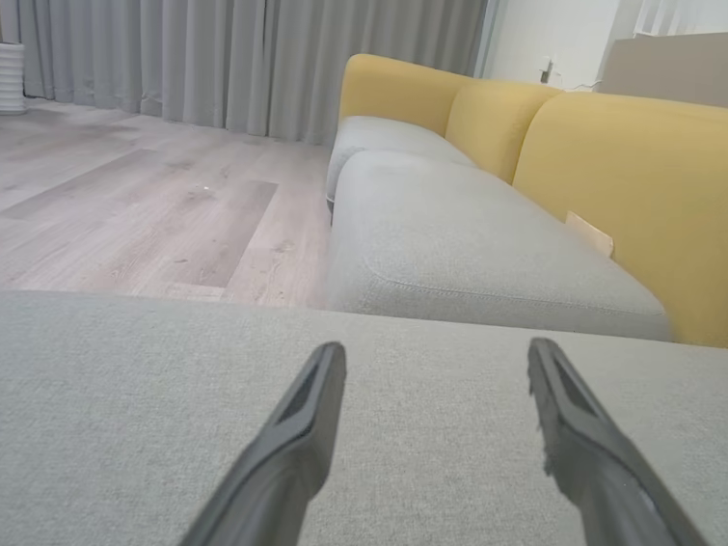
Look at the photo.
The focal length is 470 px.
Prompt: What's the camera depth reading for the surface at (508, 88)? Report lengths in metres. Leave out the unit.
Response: 1.93

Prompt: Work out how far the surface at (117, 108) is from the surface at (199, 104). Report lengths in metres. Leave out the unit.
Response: 0.56

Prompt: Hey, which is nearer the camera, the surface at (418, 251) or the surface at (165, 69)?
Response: surface at (418, 251)

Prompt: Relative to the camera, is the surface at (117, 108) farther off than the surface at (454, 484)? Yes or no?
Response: Yes

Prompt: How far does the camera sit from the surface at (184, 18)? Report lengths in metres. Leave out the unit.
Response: 3.45

